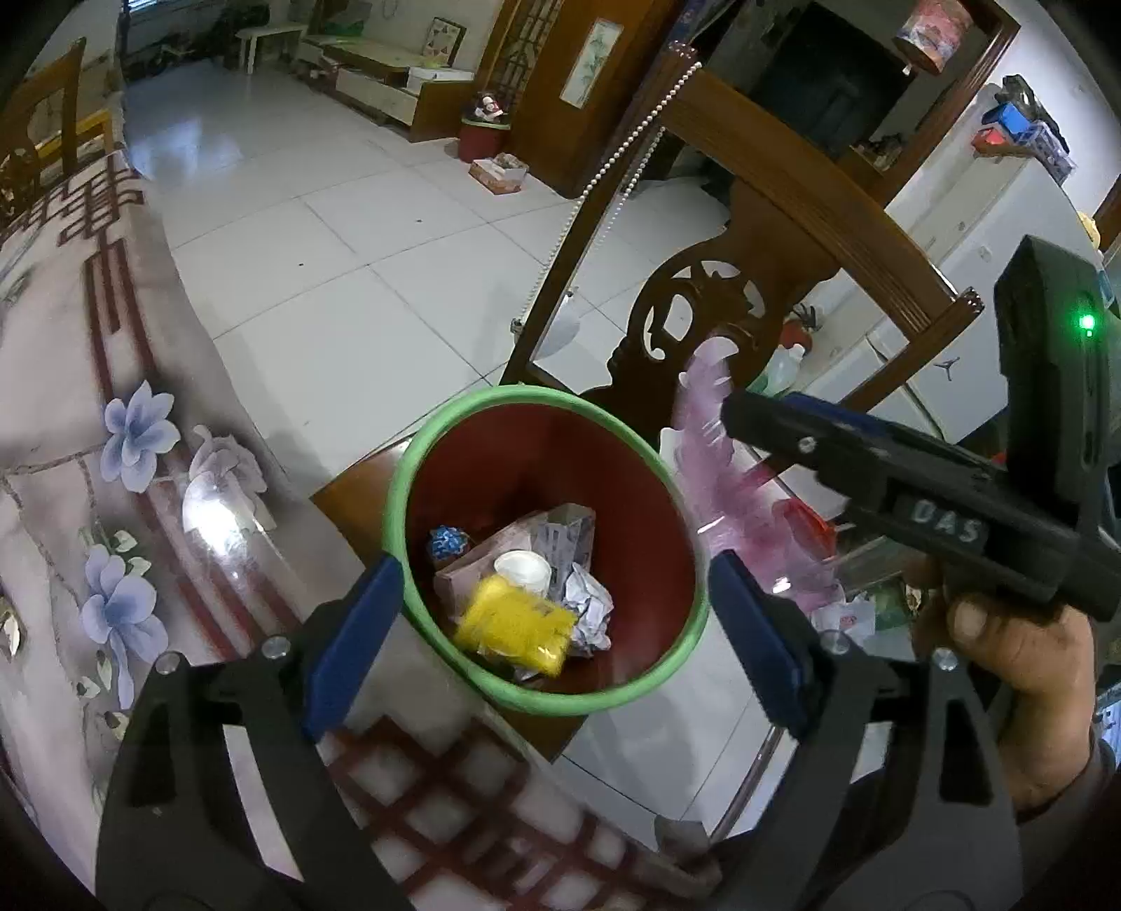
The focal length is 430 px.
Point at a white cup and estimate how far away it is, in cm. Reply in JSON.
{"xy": [523, 570], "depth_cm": 36.9}
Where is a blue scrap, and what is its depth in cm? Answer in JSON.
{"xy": [447, 542], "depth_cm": 41.9}
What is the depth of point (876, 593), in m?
1.126
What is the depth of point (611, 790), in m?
0.727
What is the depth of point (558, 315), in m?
0.595
